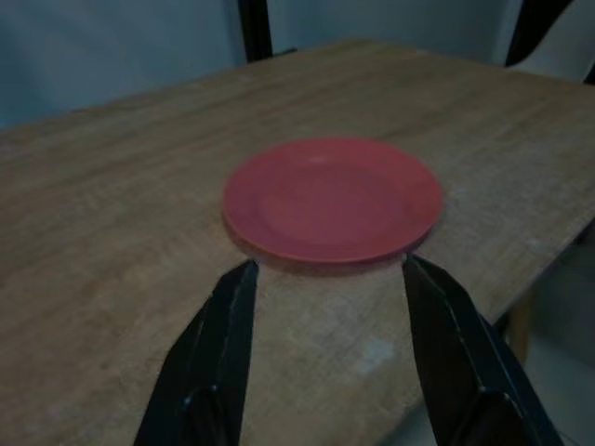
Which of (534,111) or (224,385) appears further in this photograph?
(534,111)

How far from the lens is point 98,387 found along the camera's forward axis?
0.222 meters

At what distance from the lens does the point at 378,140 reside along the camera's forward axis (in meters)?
0.447

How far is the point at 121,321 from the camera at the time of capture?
26.1 cm

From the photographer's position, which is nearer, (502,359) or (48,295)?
(502,359)

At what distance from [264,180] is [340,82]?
1.154 ft

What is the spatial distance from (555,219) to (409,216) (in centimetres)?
11.5

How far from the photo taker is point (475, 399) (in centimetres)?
6.6

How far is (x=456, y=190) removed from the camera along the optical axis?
0.350 m

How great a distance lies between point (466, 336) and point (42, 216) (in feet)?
1.387

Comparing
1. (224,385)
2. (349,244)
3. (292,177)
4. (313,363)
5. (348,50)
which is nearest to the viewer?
(224,385)

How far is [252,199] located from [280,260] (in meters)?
0.079

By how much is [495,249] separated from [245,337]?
0.251m

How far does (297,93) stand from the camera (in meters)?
0.615

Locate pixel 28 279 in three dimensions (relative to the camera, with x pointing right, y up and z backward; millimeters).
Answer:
(-219, -47, -303)

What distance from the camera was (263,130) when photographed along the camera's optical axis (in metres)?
0.504

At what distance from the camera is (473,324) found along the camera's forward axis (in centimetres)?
7.7

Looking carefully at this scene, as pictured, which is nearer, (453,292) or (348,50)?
(453,292)

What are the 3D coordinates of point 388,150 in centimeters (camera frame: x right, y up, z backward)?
(9.2, 7.5, -39.8)

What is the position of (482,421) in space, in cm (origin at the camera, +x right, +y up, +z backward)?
(3.3, -3.6, -6.8)

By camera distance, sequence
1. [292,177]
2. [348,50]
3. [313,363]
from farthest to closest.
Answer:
1. [348,50]
2. [292,177]
3. [313,363]

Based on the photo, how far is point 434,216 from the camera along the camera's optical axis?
0.310m

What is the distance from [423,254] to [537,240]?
89 millimetres
